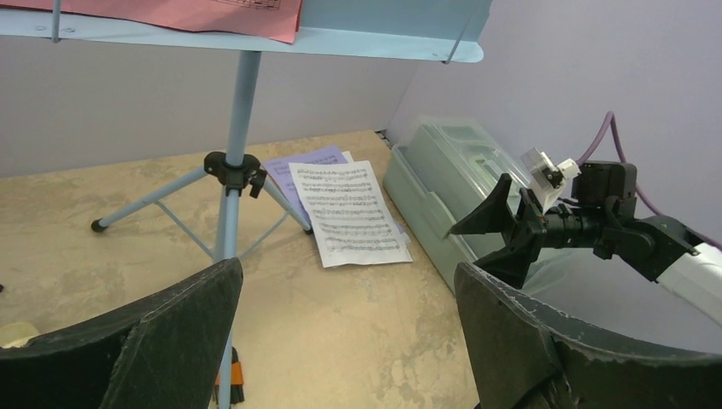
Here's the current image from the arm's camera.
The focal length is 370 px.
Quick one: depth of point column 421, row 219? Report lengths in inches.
31.8 inches
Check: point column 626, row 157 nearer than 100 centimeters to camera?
yes
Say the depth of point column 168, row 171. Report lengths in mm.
722 millimeters
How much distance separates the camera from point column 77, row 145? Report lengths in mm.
627 millimeters
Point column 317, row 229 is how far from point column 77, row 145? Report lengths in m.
0.443 meters
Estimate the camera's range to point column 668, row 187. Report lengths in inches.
25.3 inches
